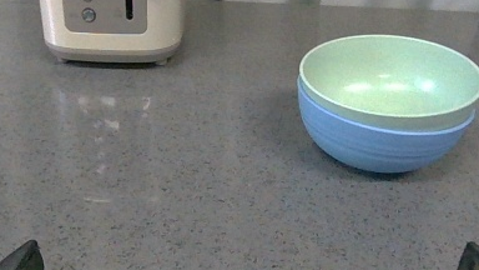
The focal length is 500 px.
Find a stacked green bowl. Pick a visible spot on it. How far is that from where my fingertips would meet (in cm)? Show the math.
Where the fingertips would meet: pixel (242, 260), depth ≈ 10.2 cm
Stacked green bowl: pixel (391, 80), depth ≈ 44.3 cm
Forward = object depth - fingertip depth = 44.3 - 10.2 = 34.1 cm
Right of the fingertips ≈ 16.2 cm
Down from the fingertips ≈ -8.8 cm
Distance = sqrt(forward^2 + right^2 + down^2) = sqrt(34.1^2 + 16.2^2 + (-8.8)^2) = 38.8 cm
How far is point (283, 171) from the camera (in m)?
0.387
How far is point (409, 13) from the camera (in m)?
0.763
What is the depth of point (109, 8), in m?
0.497
